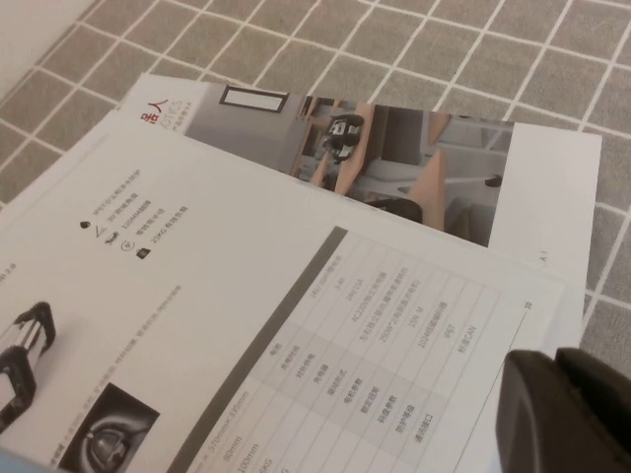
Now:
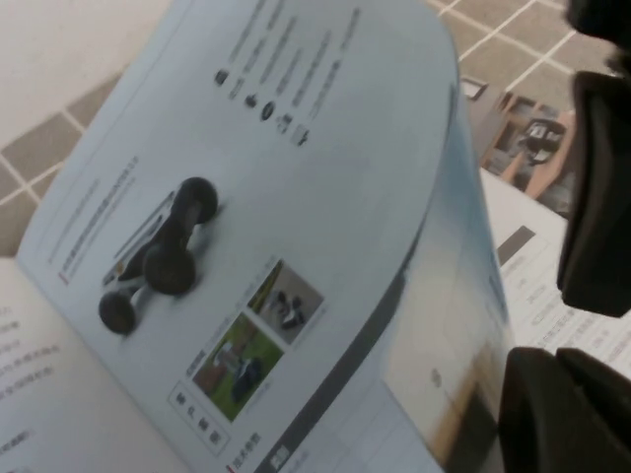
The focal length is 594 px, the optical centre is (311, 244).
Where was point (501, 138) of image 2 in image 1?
[306, 144]
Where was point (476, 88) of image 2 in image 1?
[278, 100]
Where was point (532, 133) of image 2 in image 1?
[334, 131]
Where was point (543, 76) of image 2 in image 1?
[341, 70]
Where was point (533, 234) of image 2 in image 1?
[346, 231]
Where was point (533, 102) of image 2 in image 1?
[332, 101]
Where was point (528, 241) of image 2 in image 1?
[343, 240]
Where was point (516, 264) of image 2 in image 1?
[333, 265]
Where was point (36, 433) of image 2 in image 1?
out of view
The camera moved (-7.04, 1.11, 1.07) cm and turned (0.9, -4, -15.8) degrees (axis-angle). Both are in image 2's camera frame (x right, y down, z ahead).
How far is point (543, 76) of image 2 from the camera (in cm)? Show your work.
Match in image 1: (341, 70)
Lens distortion: small
Corrected for the turn = (341, 70) rotated by (-0.9, 4, 15.8) degrees = (427, 99)
Parallax in x = 427 - 543 = -116 px
Pixels from centre = 427 - 311 = 116 px
Depth = (focal length * move right - pixels from centre * move ahead) / parallax = (594 * (-7.04) - 116 * 1.07) / (-116) = (-4181.76 - 124.12) / (-116) = -4305.88 / (-116) = 37.1 cm
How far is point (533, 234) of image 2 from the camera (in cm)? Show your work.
Match in image 1: (346, 231)
Lens distortion: small
Corrected for the turn = (346, 231) rotated by (-0.9, 4, 15.8) degrees = (388, 256)
Parallax in x = 388 - 533 = -145 px
Pixels from centre = 388 - 311 = 77 px
Depth = (focal length * move right - pixels from centre * move ahead) / parallax = (594 * (-7.04) - 77 * 1.07) / (-145) = (-4181.76 - 82.39) / (-145) = -4264.15 / (-145) = 29.4 cm
